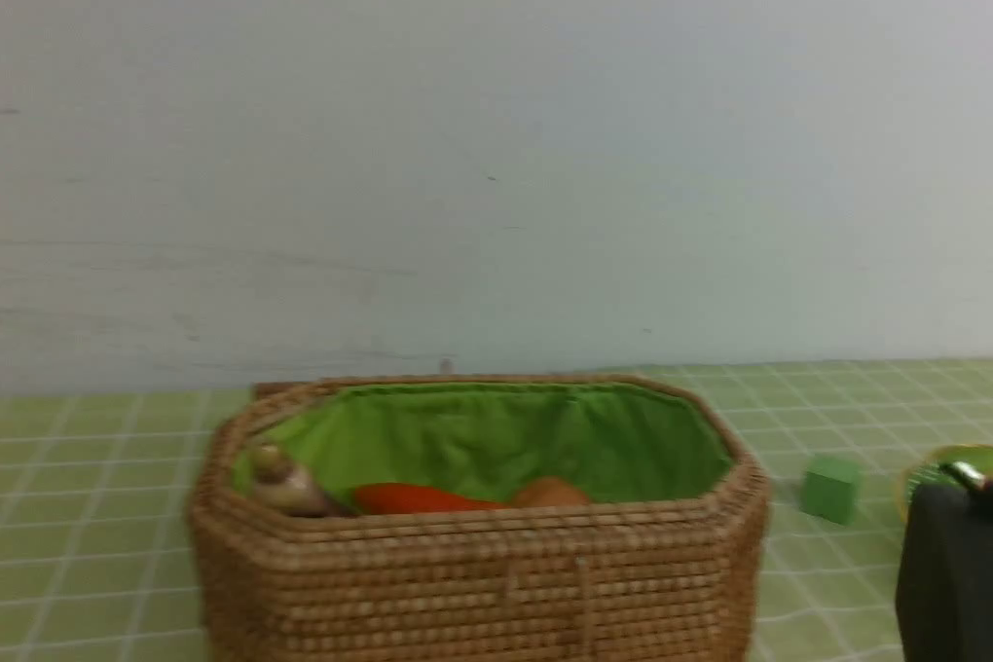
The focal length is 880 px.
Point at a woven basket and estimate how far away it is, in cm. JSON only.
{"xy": [613, 582], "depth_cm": 37.9}
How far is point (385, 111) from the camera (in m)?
0.698
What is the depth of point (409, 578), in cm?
35.5
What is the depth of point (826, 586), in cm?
55.8
